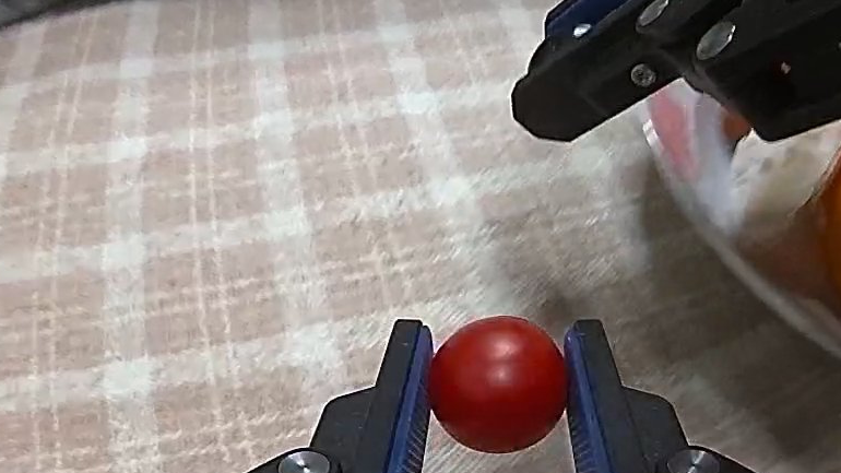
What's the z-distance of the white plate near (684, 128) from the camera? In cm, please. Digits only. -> 20.3
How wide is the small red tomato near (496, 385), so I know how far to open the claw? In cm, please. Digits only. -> 2.4
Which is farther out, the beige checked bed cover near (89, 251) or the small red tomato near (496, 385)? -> beige checked bed cover
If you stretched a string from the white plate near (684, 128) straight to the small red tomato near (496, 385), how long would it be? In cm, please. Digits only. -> 12.2
